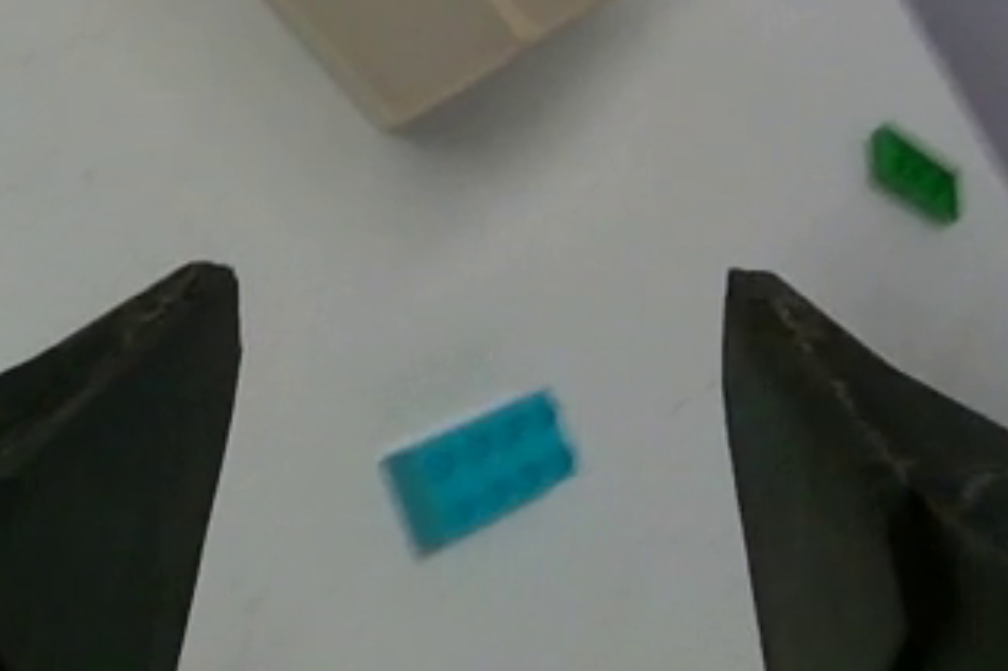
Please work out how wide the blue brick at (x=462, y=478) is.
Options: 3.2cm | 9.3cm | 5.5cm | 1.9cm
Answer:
3.2cm
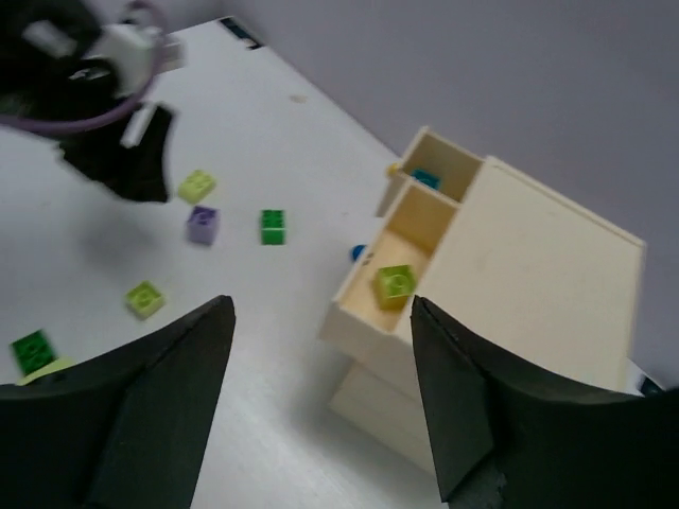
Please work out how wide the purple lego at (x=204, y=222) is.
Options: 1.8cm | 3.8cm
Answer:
3.8cm
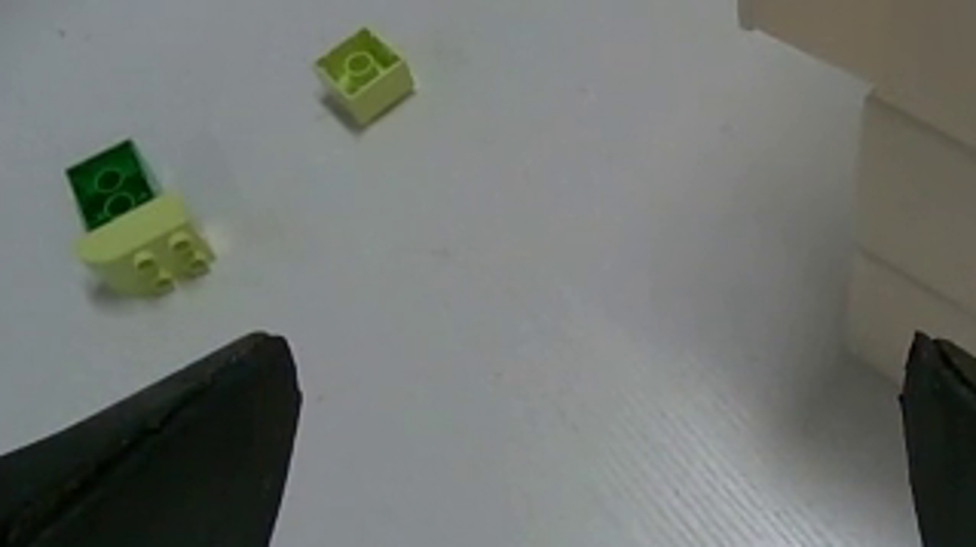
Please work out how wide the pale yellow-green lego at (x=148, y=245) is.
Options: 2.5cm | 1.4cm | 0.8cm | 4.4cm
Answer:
4.4cm
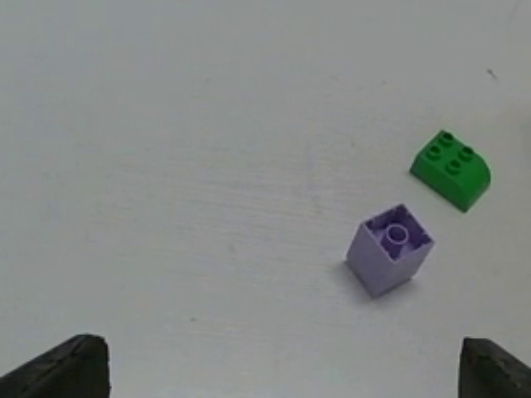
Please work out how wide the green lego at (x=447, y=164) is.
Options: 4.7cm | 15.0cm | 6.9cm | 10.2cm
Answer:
4.7cm
